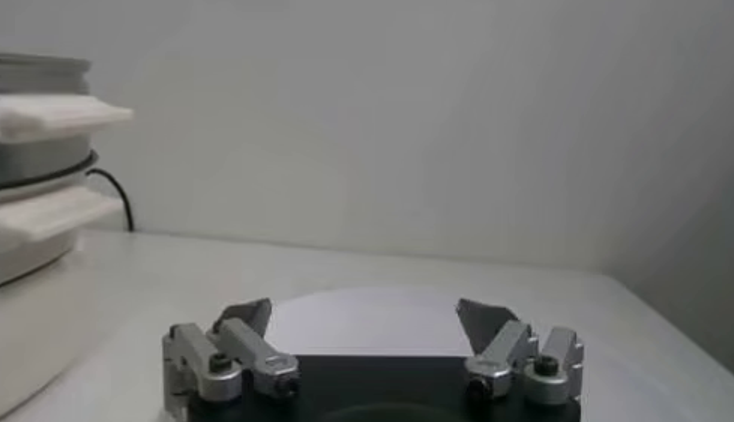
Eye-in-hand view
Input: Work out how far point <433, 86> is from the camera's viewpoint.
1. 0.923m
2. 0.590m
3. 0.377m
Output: 2
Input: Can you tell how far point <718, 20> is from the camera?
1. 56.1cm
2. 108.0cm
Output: 1
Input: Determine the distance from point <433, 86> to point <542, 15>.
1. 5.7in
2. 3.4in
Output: 1
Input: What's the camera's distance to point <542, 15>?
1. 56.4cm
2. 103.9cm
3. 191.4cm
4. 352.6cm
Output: 1
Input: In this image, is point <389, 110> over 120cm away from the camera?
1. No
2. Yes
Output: 1
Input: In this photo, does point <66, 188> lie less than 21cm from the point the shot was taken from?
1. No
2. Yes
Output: 1
